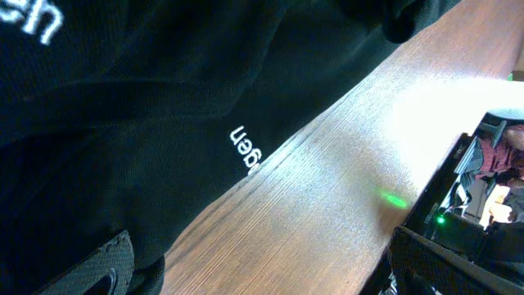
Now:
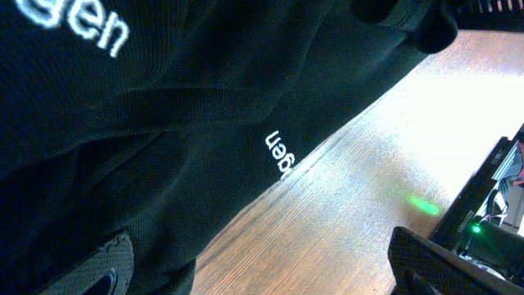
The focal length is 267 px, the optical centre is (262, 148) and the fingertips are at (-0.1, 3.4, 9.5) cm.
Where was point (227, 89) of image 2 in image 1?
[184, 83]
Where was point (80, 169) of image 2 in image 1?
[25, 166]
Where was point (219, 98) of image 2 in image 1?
[177, 92]
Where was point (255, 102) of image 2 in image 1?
[214, 96]
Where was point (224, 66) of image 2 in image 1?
[180, 59]
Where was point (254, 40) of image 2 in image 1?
[211, 32]
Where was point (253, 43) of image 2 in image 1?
[212, 37]
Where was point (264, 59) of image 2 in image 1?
[225, 53]
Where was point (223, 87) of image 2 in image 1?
[181, 81]
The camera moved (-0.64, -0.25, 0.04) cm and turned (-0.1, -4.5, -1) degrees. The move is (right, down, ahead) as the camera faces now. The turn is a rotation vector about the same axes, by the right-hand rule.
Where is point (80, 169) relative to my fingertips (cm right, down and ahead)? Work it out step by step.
Match in image 1: (25, 166)
Lens distortion: small, but the point shifts too little to triangulate reliably
Depth by eye ≈ 8.8 cm
Right of the camera = (x - centre x) · depth / focal length = (80 - 262) · 8.8 / 267 = -6.0 cm
Down from the camera = (y - centre y) · depth / focal length = (169 - 148) · 8.8 / 267 = 0.7 cm
Offset = (right, down, depth) - fingertips = (-6.0, 0.7, 8.8) - (-0.1, 3.4, 9.5) = (-5.9, -2.7, -0.7) cm
Is that point where the fingertips would close? no
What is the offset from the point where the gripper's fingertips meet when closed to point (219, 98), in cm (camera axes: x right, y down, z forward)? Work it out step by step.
Match in image 1: (177, 92)
Lens distortion: small
Without the rotation = (177, 92) rotated by (0.1, 4.5, 1) degrees = (201, 91)
Disparity in x = 201 - 219 = -18 px
Pixels from centre = 201 - 262 = -61 px
Depth = (focal length · move right - pixels from centre · move ahead) / disparity = (267 · (-0.64) - (-61) · 0.04) / (-18) = (-170.88 - (-2.44)) / (-18) = -168.44 / (-18) = 9.4 cm
Right of the camera = (x - centre x) · depth / focal length = (219 - 262) · 9.4 / 267 = -1.5 cm
Down from the camera = (y - centre y) · depth / focal length = (98 - 148) · 9.4 / 267 = -1.8 cm
Offset = (right, down, depth) - fingertips = (-1.5, -1.8, 9.4) - (-0.1, 3.4, 9.5) = (-1.4, -5.2, -0.1) cm
Is that point where the fingertips would close? no
